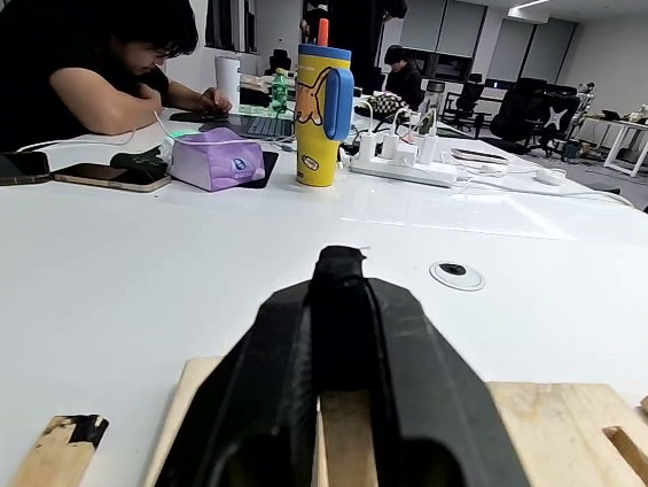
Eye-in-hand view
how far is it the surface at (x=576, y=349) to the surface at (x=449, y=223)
24.8 centimeters

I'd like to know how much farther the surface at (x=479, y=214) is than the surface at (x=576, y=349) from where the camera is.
27.5 centimeters

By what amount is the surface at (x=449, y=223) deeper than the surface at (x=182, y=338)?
25.3 centimeters

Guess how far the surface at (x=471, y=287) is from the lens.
33.5 centimeters

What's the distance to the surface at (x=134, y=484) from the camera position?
14.8 centimeters

